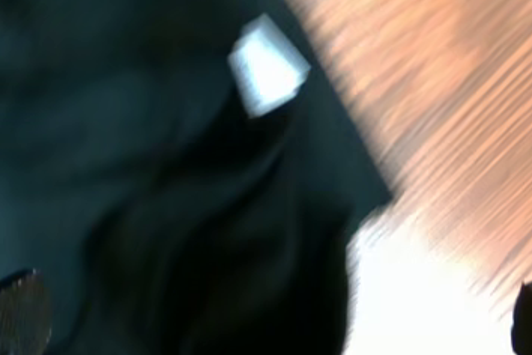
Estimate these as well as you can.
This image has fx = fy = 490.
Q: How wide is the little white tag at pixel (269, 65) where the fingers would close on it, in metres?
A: 0.030 m.
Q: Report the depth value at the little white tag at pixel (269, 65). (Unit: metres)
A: 0.217 m.
